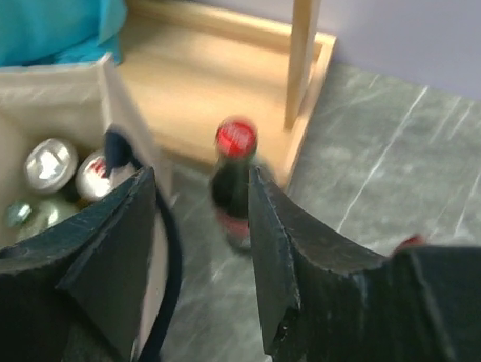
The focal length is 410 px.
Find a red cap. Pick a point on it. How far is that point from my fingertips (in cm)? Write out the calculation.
Where the fingertips would meet: pixel (200, 177), depth ≈ 14.9 cm
Red cap: pixel (235, 134), depth ≈ 27.4 cm
Forward = object depth - fingertip depth = 27.4 - 14.9 = 12.5 cm
Right of the fingertips ≈ 1.9 cm
Down from the fingertips ≈ -1.3 cm
Total distance = √(forward² + right² + down²) = √(12.5² + 1.9² + (-1.3)²) = 12.7 cm
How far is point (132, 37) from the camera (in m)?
0.682
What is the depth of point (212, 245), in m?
0.523
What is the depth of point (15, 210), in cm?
38.7
